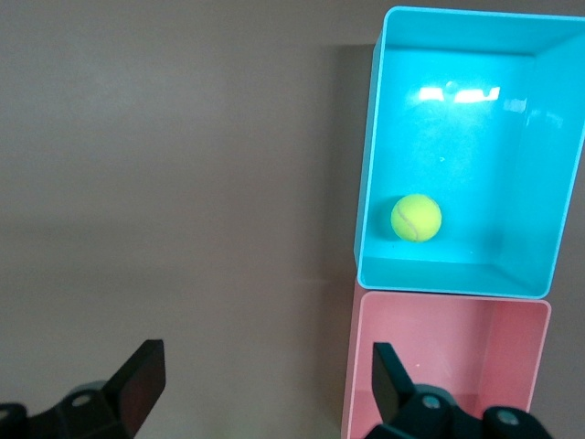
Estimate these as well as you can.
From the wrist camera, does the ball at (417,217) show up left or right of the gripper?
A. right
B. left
A

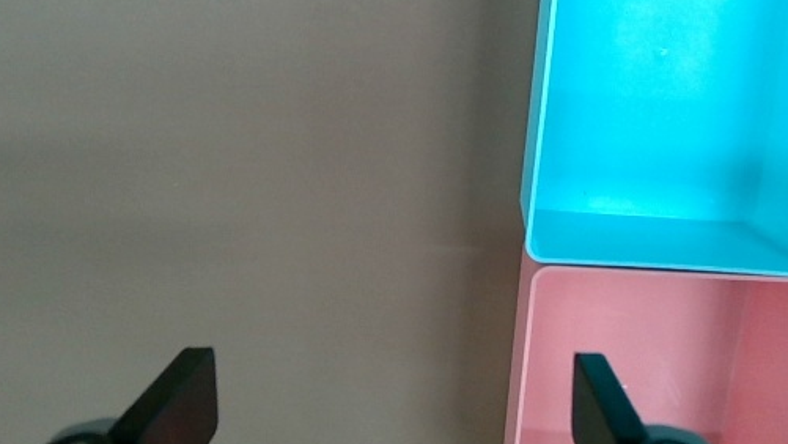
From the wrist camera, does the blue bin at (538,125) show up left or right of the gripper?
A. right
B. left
A

